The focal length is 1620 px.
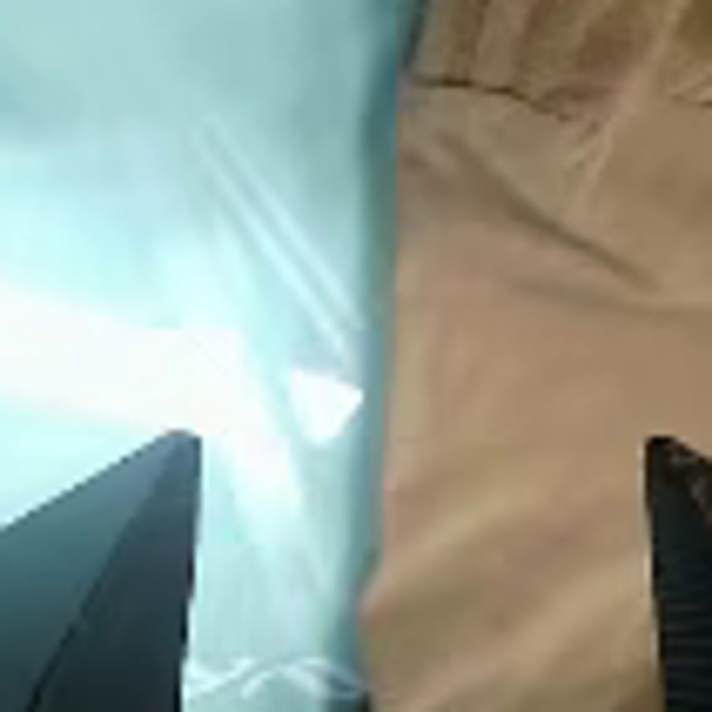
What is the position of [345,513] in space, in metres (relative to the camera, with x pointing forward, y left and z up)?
(0.252, 0.001, -0.024)

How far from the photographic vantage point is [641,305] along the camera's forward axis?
25.5 centimetres

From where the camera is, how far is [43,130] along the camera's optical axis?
0.579 feet

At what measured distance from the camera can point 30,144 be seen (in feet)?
0.581

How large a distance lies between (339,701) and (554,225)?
4.05 inches

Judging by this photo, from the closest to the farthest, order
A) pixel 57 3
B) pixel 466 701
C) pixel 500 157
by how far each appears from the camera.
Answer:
pixel 57 3
pixel 500 157
pixel 466 701

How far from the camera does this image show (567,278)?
24.1cm

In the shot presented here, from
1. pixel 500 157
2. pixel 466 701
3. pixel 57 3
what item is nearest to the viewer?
pixel 57 3

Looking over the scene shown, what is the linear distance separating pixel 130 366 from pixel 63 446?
0.014 m

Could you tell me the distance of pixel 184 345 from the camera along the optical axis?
209mm

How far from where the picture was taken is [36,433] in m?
0.207

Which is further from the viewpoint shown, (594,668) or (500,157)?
(594,668)

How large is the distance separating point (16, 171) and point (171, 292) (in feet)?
0.098

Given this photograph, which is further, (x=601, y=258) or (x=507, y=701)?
(x=507, y=701)

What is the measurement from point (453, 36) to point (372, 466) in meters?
0.078

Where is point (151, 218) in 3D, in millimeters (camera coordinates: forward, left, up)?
(192, 24, 16)

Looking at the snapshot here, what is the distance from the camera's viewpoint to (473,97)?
201 mm

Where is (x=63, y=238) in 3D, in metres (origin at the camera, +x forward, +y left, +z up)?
(0.188, 0.034, 0.014)

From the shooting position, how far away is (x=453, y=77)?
19.7 cm

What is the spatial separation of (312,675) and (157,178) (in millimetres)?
117

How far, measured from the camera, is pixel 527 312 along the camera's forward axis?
0.242 meters

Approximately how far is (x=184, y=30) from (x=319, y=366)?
6.3cm
